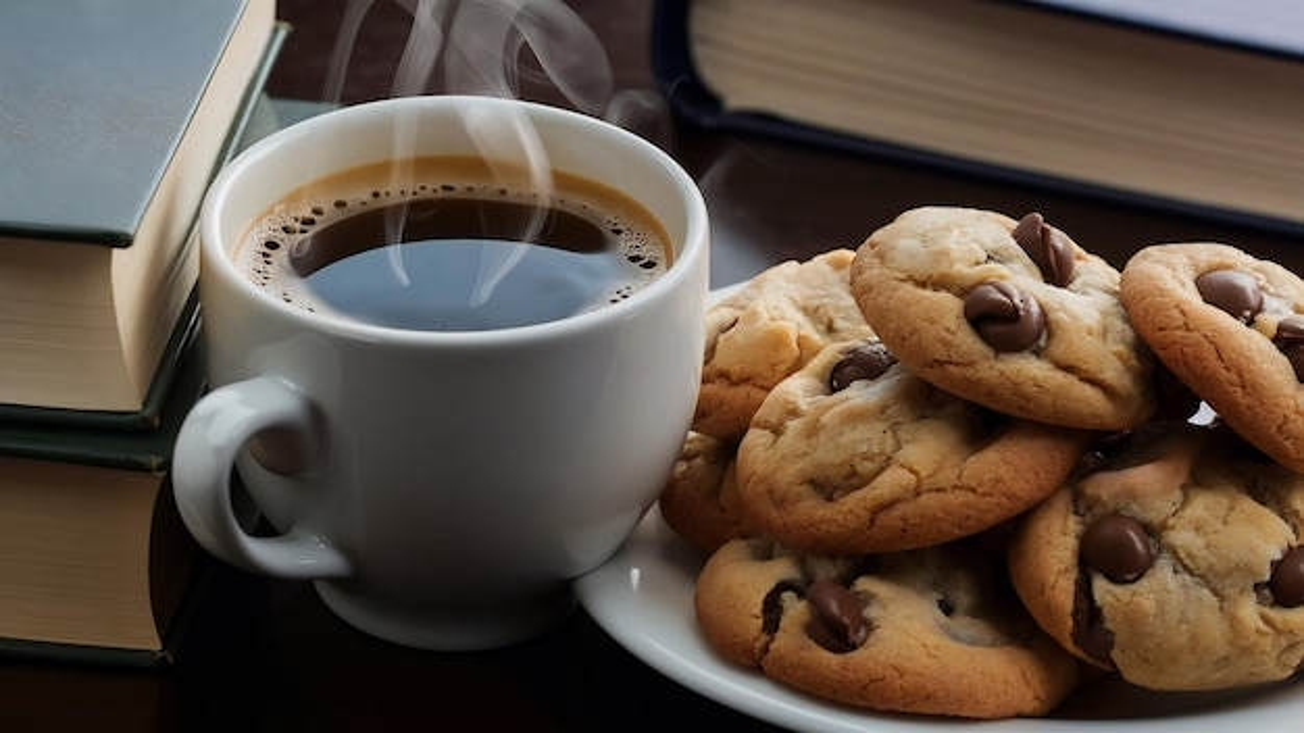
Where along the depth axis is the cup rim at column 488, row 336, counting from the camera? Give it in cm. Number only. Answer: 45.0
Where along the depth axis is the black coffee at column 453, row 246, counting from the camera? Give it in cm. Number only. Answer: 50.9
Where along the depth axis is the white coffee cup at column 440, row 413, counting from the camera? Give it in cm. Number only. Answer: 45.5
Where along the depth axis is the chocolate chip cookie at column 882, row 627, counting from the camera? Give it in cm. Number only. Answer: 45.4
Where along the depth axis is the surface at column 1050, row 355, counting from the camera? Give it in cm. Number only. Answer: 45.9
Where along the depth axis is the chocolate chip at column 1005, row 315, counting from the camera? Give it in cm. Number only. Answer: 46.0
